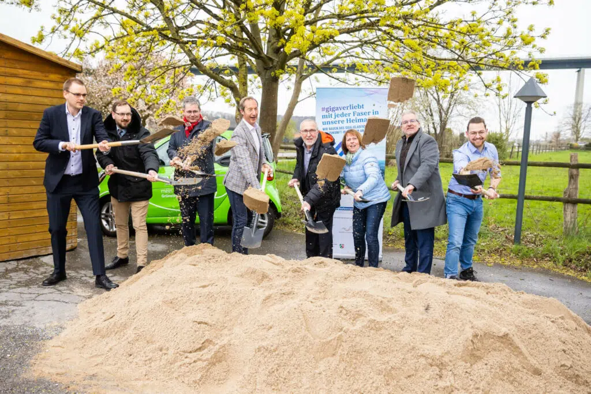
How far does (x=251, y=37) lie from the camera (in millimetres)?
7895

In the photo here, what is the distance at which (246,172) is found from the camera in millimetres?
4988

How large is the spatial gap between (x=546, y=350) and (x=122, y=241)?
4.70 metres

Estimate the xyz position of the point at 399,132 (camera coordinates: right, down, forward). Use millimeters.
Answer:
(2568, -1603, 11547)

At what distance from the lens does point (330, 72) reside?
10766 mm

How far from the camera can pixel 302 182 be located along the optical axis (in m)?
5.38

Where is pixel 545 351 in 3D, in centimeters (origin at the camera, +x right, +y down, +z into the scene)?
(155, 96, 290)

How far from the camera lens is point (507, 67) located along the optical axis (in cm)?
802

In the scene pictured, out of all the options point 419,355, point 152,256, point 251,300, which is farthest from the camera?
point 152,256

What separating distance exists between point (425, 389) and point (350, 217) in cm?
379

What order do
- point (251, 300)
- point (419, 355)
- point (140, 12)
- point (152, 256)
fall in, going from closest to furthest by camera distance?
1. point (419, 355)
2. point (251, 300)
3. point (152, 256)
4. point (140, 12)

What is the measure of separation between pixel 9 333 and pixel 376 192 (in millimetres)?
3623

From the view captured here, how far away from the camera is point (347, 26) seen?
27.2 feet

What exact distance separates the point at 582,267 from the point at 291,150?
7846mm

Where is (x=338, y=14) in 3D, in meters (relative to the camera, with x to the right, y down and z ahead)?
(0.66, -2.81, 7.16)

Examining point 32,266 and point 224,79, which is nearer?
point 32,266

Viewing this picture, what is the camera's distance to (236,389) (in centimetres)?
268

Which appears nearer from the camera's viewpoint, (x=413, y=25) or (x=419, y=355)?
(x=419, y=355)

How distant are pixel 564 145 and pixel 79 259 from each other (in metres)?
13.6

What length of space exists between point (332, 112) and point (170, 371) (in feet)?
13.6

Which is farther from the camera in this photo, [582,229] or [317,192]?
[582,229]

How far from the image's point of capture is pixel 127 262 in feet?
19.3

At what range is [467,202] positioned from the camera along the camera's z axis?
196 inches
